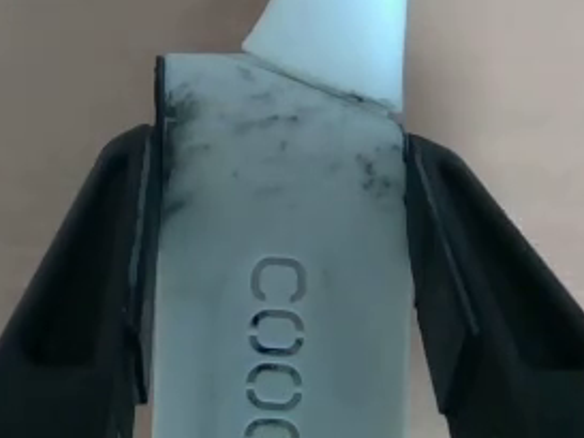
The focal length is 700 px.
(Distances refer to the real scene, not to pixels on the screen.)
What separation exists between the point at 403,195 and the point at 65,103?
101mm

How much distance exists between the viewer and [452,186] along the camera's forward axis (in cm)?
11.5

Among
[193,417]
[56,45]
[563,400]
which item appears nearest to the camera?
[563,400]

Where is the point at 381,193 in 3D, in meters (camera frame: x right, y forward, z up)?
(0.015, 0.124, 0.005)

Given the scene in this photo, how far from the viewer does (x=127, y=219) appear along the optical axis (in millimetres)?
103

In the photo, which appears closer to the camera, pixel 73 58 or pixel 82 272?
pixel 82 272

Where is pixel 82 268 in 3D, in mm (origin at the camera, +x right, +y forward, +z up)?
(-29, 96, -7)

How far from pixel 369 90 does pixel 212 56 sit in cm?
2.8

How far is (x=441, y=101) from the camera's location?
198 millimetres

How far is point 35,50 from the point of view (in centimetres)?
18.2

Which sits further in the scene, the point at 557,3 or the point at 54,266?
the point at 557,3

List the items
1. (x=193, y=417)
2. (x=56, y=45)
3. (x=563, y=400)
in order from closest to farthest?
1. (x=563, y=400)
2. (x=193, y=417)
3. (x=56, y=45)

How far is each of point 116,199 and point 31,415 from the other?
0.042 meters

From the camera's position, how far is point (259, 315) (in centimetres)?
12.0

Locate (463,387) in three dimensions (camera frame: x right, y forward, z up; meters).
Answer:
(0.022, 0.095, -0.022)

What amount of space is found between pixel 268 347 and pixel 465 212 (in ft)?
0.128

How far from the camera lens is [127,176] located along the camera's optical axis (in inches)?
4.38

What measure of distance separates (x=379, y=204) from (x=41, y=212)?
0.315 ft

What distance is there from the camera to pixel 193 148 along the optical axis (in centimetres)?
12.1

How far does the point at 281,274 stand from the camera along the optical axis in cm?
12.1

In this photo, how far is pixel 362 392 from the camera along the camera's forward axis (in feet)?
0.398

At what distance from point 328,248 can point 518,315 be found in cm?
3.6
